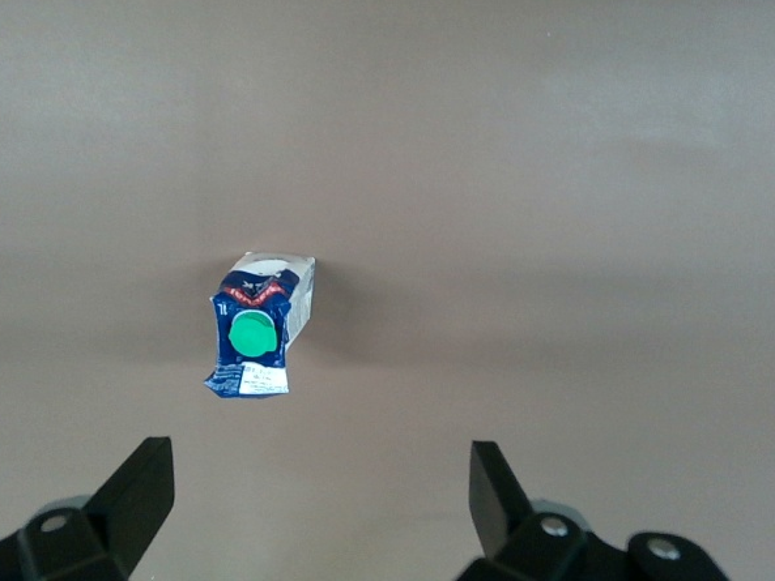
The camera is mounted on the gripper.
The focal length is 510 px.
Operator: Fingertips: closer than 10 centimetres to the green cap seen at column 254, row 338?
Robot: No.
